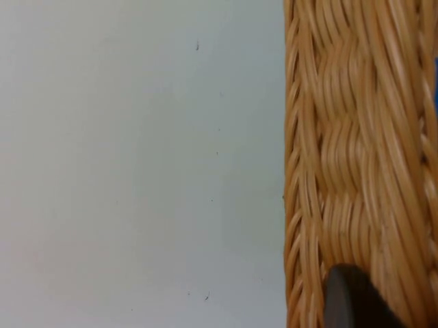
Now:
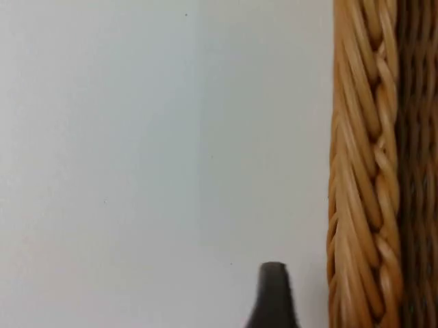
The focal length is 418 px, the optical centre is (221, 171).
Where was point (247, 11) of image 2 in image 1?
out of view
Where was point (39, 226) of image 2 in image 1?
out of view
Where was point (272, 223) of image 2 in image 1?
out of view
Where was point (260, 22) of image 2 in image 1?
out of view
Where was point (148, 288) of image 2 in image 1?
out of view
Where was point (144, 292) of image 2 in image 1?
out of view
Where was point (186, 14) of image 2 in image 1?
out of view
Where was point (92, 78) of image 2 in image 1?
out of view
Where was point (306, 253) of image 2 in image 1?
out of view
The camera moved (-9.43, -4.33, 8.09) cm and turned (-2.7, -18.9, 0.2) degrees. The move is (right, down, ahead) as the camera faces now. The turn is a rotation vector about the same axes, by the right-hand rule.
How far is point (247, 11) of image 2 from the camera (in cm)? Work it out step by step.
Match in image 1: out of view, so can't triangulate
Estimated depth ≈ 18.5 cm
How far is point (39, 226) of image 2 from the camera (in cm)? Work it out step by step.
Match in image 1: out of view, so can't triangulate
Estimated depth ≈ 16.4 cm
